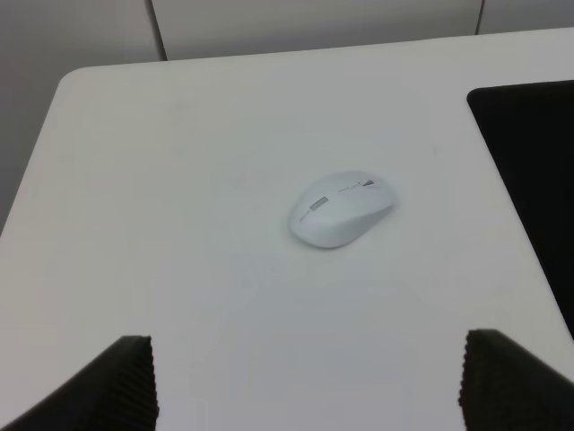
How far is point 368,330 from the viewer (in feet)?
1.263

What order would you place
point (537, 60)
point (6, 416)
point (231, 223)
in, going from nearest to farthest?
point (6, 416), point (231, 223), point (537, 60)

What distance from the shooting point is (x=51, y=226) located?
447mm

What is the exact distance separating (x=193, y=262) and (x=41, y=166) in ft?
0.593

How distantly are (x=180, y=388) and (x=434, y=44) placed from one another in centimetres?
45.5

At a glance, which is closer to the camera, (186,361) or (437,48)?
(186,361)

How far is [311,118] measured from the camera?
1.735 ft

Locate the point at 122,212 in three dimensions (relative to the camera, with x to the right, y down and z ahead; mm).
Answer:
(-142, -5, 457)

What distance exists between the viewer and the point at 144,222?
449 mm

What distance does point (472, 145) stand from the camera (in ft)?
1.657

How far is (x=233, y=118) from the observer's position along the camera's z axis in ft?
1.743

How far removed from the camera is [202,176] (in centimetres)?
48.2

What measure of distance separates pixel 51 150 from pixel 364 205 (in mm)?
291

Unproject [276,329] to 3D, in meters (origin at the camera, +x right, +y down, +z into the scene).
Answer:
(-0.011, 0.078, 0.387)

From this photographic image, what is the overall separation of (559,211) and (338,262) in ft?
0.619

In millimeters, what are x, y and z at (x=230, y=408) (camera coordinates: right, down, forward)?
(-40, 121, 351)

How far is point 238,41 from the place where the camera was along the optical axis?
631mm

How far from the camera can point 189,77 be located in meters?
0.573

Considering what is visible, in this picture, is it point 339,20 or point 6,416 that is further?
point 339,20

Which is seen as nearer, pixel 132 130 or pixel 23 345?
pixel 23 345

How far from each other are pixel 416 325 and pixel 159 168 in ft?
0.854

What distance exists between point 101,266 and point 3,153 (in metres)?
0.387

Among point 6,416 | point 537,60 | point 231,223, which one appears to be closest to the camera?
point 6,416
